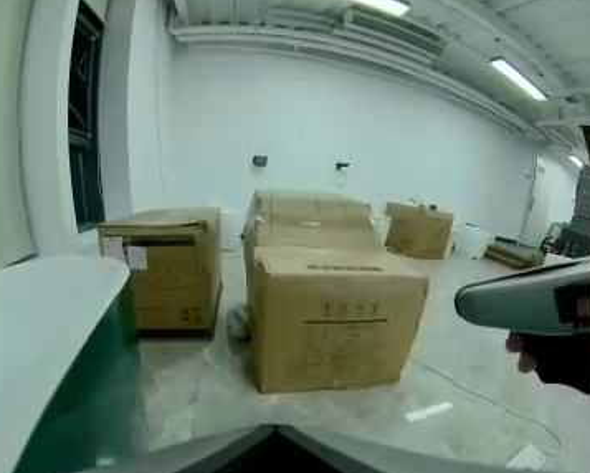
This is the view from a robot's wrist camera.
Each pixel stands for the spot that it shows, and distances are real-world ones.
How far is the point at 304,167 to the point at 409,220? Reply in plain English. approx 5 ft
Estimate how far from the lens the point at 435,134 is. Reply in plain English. It's about 11 ft away.
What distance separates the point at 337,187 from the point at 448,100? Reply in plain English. roughly 7 ft
